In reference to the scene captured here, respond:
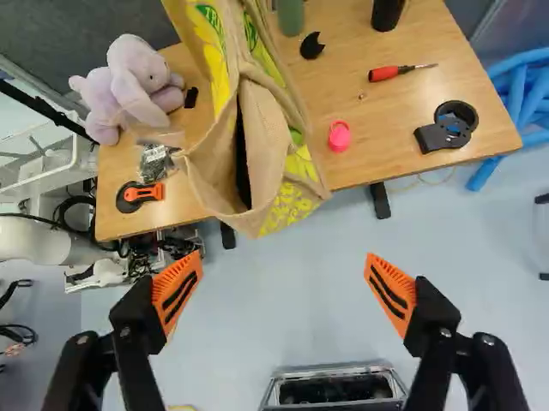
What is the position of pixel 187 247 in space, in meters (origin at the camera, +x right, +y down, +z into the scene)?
(-0.488, 0.176, 1.054)

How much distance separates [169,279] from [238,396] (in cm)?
128.1

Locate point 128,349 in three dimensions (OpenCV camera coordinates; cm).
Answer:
(-7.4, 6.5, 9.6)

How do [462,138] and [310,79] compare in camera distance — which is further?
[310,79]

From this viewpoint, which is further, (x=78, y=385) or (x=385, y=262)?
(x=385, y=262)

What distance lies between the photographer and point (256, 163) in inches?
9.07

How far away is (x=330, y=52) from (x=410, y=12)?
247 mm

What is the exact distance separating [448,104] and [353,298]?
906mm

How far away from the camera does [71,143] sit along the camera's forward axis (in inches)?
31.32

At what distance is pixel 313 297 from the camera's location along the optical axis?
1.081m

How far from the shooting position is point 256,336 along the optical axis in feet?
3.556

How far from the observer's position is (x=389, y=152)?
1.530 ft

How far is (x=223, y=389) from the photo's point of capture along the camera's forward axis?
3.470 ft

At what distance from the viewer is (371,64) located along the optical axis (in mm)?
524

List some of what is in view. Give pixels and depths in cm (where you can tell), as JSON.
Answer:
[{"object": "purple plush toy", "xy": [129, 86], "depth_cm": 46.7}, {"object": "bag", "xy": [279, 175]}]

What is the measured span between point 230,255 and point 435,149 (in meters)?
1.066

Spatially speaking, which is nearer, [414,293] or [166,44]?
[414,293]

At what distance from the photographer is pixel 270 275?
1.140 metres
